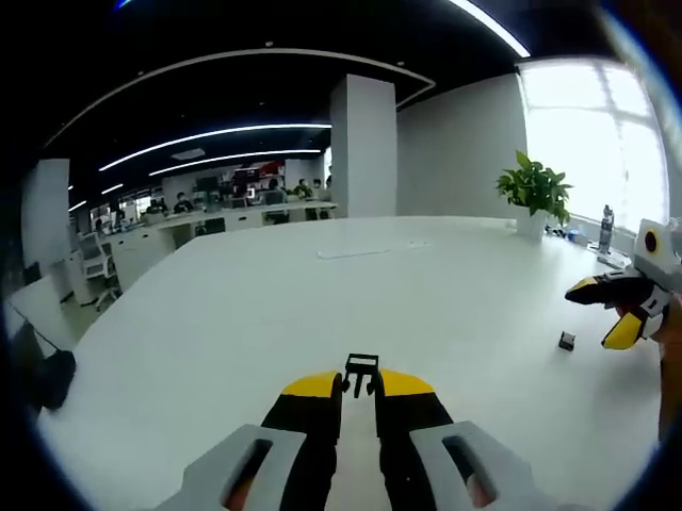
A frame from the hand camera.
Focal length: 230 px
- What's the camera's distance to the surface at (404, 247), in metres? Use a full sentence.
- The camera is separated from the surface at (404, 247) by 0.509m.
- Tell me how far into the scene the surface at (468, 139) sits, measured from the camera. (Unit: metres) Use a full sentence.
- From the lens, the surface at (468, 139) is about 2.214m away.
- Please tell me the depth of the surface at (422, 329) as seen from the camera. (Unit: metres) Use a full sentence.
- In this image, the depth of the surface at (422, 329) is roughly 0.211m.
